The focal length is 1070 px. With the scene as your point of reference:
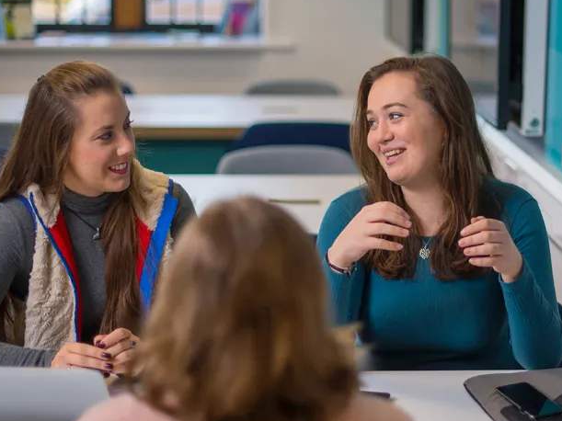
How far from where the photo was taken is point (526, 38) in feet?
9.62

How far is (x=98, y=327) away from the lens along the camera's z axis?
7.16 feet

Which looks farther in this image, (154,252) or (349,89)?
(349,89)

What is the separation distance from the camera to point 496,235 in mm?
1833

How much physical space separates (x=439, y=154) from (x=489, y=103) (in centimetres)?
117

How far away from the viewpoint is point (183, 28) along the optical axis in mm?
7560

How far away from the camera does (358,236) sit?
6.33ft

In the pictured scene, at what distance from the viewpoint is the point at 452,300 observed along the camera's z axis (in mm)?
2056

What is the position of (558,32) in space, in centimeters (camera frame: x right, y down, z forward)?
(75, -48, 286)

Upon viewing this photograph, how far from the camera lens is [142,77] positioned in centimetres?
726

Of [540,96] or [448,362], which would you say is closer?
[448,362]

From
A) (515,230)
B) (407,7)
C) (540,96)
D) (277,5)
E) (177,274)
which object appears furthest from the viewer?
(277,5)

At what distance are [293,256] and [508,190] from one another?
50.2 inches

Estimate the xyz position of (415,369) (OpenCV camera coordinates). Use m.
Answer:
(0.26, 0.31, 2.09)

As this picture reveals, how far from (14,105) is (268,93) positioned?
1.43 metres

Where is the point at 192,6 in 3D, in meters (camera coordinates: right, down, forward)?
(-0.62, -1.42, 7.53)

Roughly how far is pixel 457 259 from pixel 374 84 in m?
0.39

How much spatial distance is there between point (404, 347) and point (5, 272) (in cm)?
78

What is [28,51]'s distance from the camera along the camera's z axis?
283 inches

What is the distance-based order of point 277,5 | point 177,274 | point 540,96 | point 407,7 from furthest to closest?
1. point 277,5
2. point 407,7
3. point 540,96
4. point 177,274

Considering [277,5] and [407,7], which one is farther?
[277,5]

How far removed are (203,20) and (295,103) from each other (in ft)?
7.49

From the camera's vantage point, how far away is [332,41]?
23.7ft
